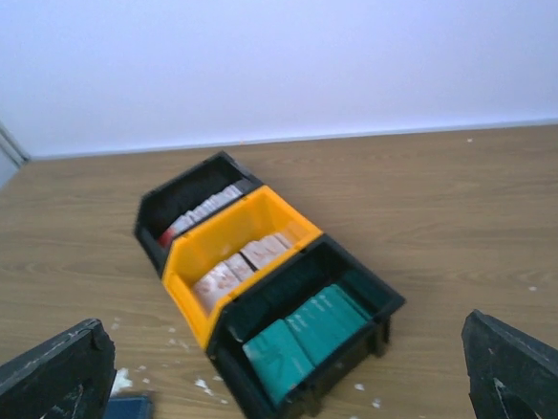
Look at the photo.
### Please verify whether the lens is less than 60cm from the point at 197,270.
Yes

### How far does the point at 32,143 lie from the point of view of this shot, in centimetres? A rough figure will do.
Roughly 85cm from the viewpoint.

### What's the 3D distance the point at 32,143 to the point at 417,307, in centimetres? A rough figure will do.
I'd say 87cm.

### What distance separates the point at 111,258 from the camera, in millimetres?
The depth is 574mm.

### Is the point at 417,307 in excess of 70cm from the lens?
No

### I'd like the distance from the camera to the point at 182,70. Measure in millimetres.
654mm from the camera.

